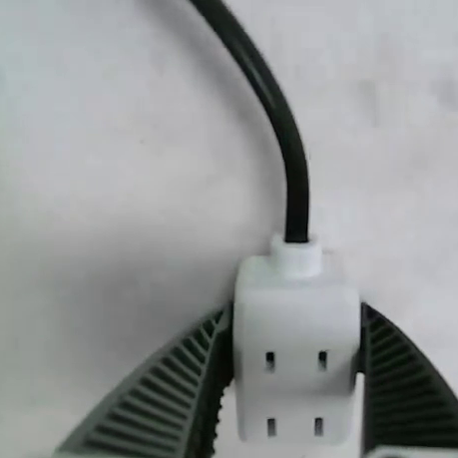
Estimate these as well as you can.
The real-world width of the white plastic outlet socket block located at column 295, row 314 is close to 3.0 centimeters.
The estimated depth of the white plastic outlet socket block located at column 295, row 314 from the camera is 10.9 centimeters.
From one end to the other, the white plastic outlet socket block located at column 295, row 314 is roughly 5.3 centimeters.
